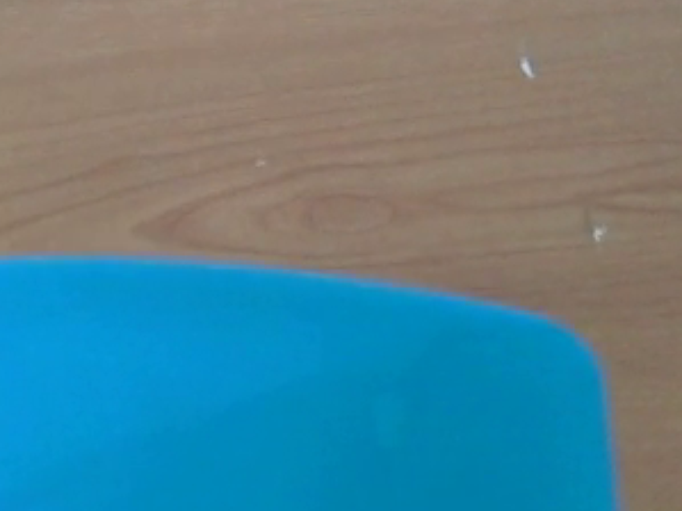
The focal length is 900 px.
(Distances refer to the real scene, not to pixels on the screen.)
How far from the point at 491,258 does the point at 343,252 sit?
47 mm

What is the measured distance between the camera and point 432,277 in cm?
28.6

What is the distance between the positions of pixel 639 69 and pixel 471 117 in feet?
0.229

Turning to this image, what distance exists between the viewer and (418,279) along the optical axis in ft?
0.935

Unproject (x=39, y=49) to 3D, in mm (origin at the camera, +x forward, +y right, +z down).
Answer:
(340, -117, -80)

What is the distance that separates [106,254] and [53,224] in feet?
0.074

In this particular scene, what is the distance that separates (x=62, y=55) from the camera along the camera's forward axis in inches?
13.33

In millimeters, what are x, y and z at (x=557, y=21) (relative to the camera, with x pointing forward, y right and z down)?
(361, 83, -90)

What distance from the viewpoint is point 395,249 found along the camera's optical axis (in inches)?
11.49

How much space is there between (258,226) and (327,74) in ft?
0.249

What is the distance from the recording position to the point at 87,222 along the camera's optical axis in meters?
0.292

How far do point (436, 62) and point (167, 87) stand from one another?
10.1 cm

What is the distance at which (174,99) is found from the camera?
0.327 m

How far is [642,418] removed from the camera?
10.29 inches

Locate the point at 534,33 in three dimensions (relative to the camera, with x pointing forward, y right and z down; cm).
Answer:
(35.7, 7.4, -8.5)

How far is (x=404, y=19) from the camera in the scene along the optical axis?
0.359 metres

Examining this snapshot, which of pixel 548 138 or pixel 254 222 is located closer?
pixel 254 222

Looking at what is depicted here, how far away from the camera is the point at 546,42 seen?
0.354 metres

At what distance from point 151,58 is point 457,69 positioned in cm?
11.5
